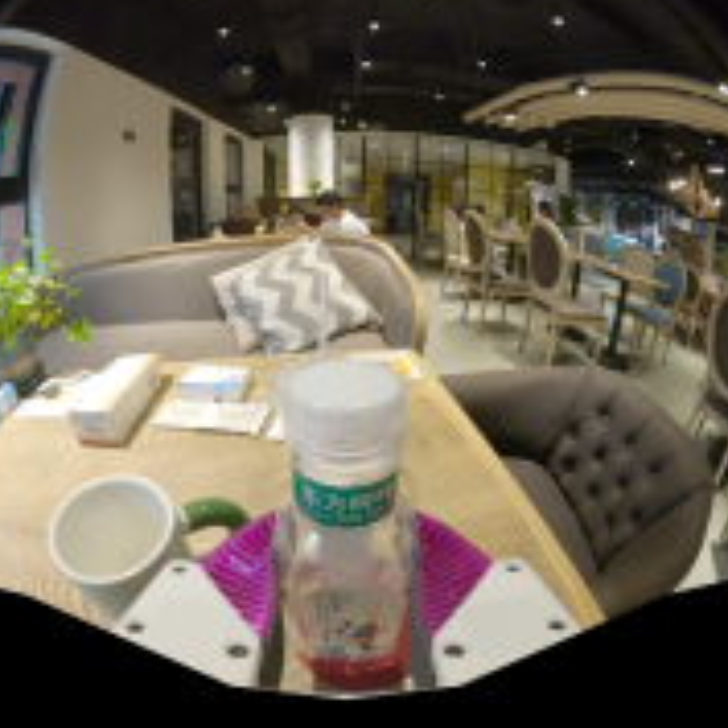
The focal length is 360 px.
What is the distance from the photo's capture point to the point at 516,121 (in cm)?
435.1

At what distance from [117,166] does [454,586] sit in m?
2.983

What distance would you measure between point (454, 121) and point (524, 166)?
162.5cm

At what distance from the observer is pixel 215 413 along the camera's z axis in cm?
41.8

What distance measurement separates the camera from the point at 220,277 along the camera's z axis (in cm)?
130.0

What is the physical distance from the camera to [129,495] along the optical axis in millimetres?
178

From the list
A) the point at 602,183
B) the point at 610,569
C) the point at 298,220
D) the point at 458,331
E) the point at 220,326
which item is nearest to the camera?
the point at 610,569

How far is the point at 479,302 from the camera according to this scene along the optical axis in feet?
12.327

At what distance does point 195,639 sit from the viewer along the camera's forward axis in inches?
2.32

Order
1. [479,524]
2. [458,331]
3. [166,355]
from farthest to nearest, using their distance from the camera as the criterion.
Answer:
1. [458,331]
2. [166,355]
3. [479,524]

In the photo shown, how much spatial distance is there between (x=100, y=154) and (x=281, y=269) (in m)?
1.899

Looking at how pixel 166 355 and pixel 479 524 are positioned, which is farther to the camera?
pixel 166 355

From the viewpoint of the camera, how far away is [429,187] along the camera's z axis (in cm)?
561.6

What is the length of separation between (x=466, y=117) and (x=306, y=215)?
3549mm

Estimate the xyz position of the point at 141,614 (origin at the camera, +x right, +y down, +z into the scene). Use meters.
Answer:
(-0.057, 0.066, 0.062)

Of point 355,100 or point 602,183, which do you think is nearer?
point 355,100

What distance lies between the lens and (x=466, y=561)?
0.102 m

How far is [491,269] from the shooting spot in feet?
8.812

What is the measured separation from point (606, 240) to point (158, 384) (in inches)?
270.43

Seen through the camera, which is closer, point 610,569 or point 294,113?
point 610,569

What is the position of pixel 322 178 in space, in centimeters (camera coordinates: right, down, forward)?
(-54.3, -257.8, 451.2)

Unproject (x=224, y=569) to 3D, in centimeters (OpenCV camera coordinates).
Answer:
(-4.4, 6.5, 9.4)

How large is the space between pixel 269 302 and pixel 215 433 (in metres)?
0.834
